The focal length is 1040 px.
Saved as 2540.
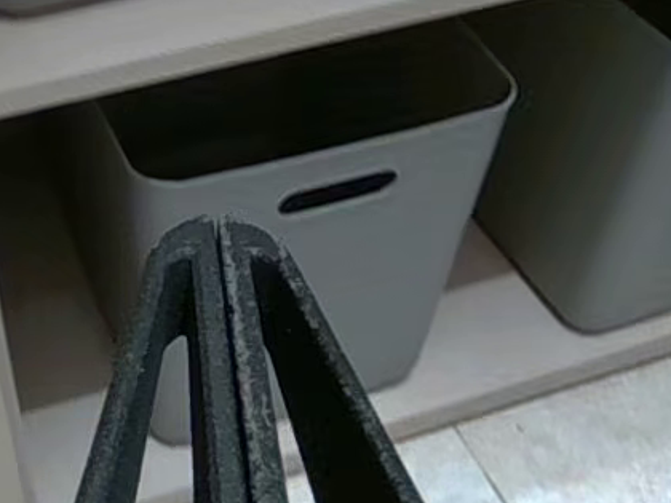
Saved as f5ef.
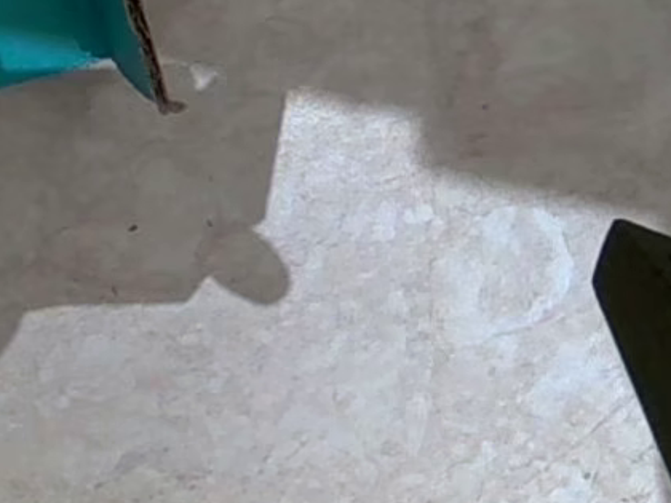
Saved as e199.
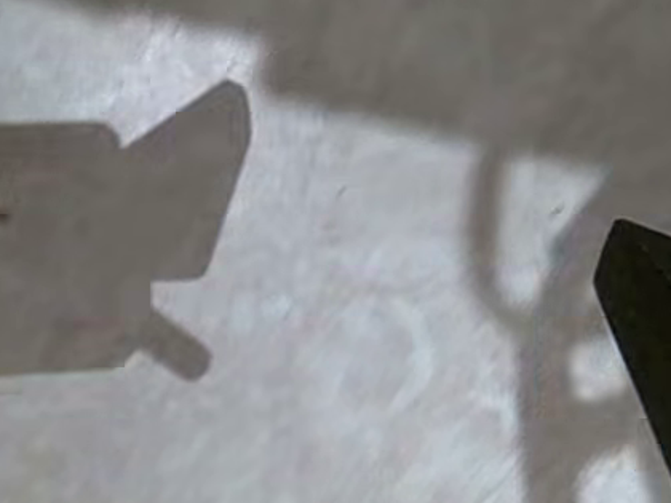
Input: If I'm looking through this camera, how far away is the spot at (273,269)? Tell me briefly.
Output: Close to 242 mm.
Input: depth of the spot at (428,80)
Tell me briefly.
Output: It's about 243 mm away.
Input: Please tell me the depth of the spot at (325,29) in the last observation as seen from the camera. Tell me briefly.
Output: Looks like 232 mm.
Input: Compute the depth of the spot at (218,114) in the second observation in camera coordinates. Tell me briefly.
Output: Maybe 244 mm.
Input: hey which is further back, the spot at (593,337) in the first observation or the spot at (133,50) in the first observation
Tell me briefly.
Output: The spot at (593,337) in the first observation is the farther one.
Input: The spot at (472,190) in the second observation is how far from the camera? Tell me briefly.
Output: Around 264 mm.
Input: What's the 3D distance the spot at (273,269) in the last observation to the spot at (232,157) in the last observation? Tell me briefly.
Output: ~28 mm
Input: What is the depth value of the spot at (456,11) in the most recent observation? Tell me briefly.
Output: Approximately 242 mm.
